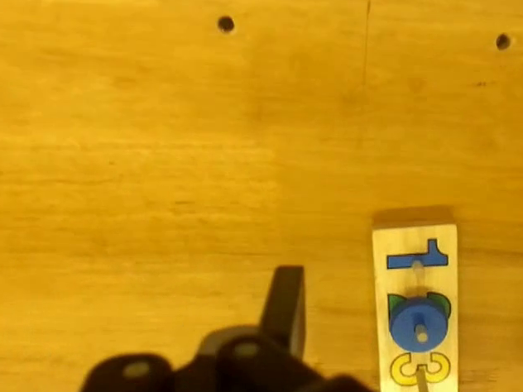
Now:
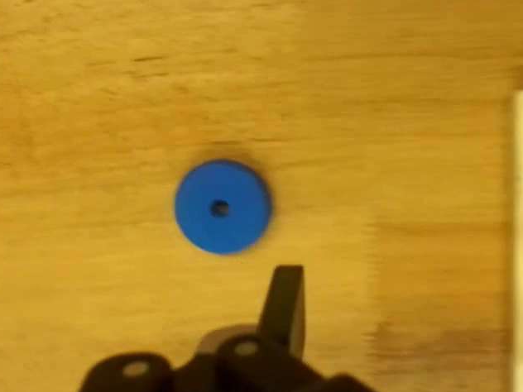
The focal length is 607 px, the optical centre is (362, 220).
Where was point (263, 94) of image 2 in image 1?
[252, 228]
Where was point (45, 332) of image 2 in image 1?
[102, 353]
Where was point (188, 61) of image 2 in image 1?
[208, 206]
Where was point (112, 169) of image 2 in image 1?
[155, 262]
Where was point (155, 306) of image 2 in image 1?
[174, 342]
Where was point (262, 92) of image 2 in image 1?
[252, 226]
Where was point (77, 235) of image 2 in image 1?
[128, 298]
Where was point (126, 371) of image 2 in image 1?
on the gripper
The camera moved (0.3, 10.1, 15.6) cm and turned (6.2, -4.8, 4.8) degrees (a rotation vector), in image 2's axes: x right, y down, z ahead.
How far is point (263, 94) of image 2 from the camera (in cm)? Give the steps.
In image 1: (252, 228)
Lens distortion: small
Corrected for the turn = (252, 228) rotated by (-6.2, 4.8, -4.8) degrees = (307, 301)
Shift in y = 301 - 94 = 207 px
Pixels from centre = 301 - 220 = 81 px
Depth = (focal length × move down - pixels from centre × move ahead) / shift = (607 × 10.1 - 81 × 15.6) / 207 = (6130.7 - 1263.6) / 207 = 4867.1 / 207 = 23.5 cm
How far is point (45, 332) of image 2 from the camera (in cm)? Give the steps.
In image 1: (102, 353)
Lens distortion: small
Corrected for the turn = (102, 353) rotated by (-6.2, 4.8, -4.8) degrees = (168, 438)
Shift in x = 168 - 45 = 123 px
Pixels from centre = 168 - 362 = -194 px
Depth = (focal length × move right - pixels from centre × move ahead) / shift = (607 × 0.3 - (-194) × 15.6) / 123 = (182.1 - (-3026.4)) / 123 = 3208.5 / 123 = 26.1 cm
